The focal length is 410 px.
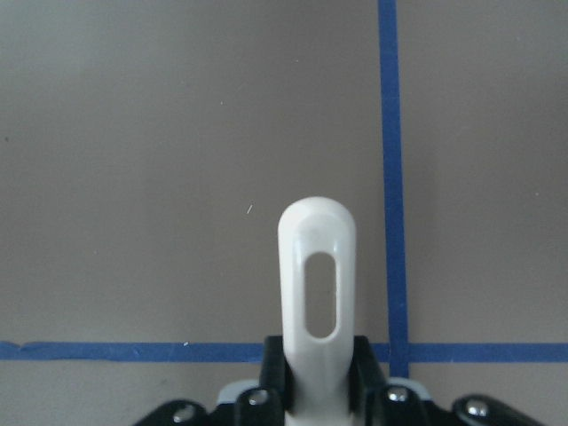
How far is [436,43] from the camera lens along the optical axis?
0.223 meters

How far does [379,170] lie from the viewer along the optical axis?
218 millimetres

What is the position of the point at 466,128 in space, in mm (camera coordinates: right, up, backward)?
(96, 46, -218)

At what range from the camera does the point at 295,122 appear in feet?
0.724

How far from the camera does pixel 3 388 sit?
213 millimetres

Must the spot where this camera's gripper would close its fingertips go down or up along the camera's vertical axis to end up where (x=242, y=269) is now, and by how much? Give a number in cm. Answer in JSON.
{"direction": "up", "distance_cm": 2.9}

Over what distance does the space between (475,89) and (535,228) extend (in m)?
0.080

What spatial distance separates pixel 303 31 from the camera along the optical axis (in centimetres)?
22.5

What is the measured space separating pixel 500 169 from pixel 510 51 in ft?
0.212

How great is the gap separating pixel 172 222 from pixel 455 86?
6.59 inches

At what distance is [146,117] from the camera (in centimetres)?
22.3

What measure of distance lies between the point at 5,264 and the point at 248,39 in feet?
0.582

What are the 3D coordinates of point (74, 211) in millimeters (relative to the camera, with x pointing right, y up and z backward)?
(-112, 1, -219)

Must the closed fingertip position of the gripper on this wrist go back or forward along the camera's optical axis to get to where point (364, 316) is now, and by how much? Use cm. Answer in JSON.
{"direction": "forward", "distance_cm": 5.1}

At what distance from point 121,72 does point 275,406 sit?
0.194 meters

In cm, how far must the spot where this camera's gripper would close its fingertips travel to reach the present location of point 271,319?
5.6

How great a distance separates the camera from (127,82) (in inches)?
8.86

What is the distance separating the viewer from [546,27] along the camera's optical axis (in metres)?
0.222

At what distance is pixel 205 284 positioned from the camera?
0.215 metres

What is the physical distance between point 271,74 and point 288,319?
0.462ft

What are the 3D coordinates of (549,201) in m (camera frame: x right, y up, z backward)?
(0.138, 0.007, -0.214)

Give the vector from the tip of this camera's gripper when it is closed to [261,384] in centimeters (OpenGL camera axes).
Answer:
(-1.9, 0.7, 3.7)
